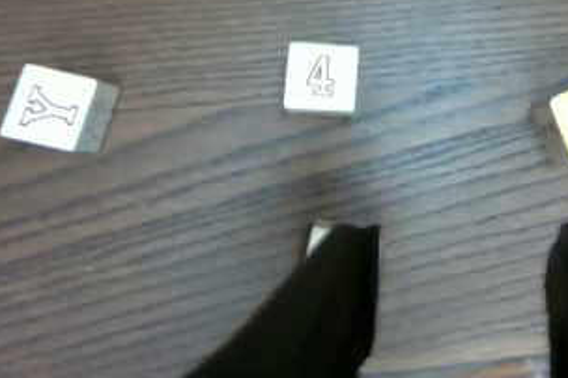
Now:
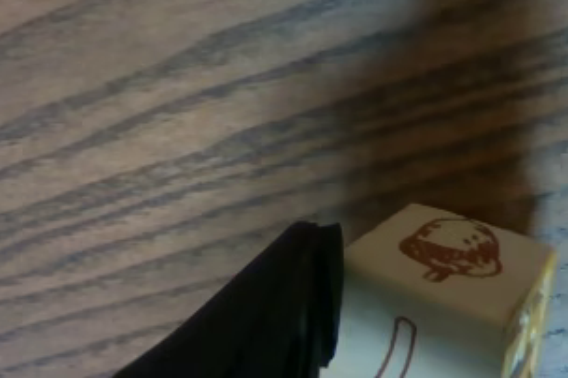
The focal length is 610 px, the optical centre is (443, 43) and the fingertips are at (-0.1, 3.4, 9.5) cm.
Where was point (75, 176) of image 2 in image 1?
[155, 212]
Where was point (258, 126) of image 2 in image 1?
[254, 190]
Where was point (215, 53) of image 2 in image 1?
[239, 155]
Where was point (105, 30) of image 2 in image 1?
[188, 142]
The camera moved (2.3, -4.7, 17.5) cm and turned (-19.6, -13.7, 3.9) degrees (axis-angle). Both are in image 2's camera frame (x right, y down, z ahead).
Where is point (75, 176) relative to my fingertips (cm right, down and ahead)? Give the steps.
Match in image 1: (155, 212)
Lens distortion: small
Corrected for the turn = (155, 212) rotated by (19.6, 13.7, -3.9) degrees = (330, 6)
Shift in x = 330 − 75 = 255 px
Pixels from centre = 330 − 443 = -113 px
Depth = (focal length × move right − pixels from centre × move ahead) ÷ shift = (610 × 2.3 − (-113) × 17.5) ÷ 255 = (1403 − (-1977.5)) ÷ 255 = 3380.5 ÷ 255 = 13.3 cm
Right of the camera = (x − centre x) × depth ÷ focal length = (75 − 443) × 13.3 ÷ 610 = -8.0 cm
Down from the camera = (y − centre y) × depth ÷ focal length = (176 − 43) × 13.3 ÷ 610 = 2.9 cm
Offset = (right, down, depth) − fingertips = (-8.0, 2.9, 13.3) − (-0.1, 3.4, 9.5) = (-7.9, -0.5, 3.8) cm
Between the fingers? no
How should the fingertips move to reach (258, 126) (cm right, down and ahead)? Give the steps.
Match in image 1: (254, 190)
Lens distortion: small
Corrected for the turn = (254, 190) rotated by (19.6, 13.7, -3.9) degrees = (412, -17)
Shift in x = 412 − 258 = 154 px
Pixels from centre = 412 − 443 = -31 px
Depth = (focal length × move right − pixels from centre × move ahead) ÷ shift = (610 × 2.3 − (-31) × 17.5) ÷ 154 = (1403 − (-542.5)) ÷ 154 = 1945.5 ÷ 154 = 12.6 cm
Right of the camera = (x − centre x) × depth ÷ focal length = (258 − 443) × 12.6 ÷ 610 = -3.8 cm
Down from the camera = (y − centre y) × depth ÷ focal length = (126 − 43) × 12.6 ÷ 610 = 1.7 cm
Offset = (right, down, depth) − fingertips = (-3.8, 1.7, 12.6) − (-0.1, 3.4, 9.5) = (-3.7, -1.7, 3.1) cm
Between the fingers? no
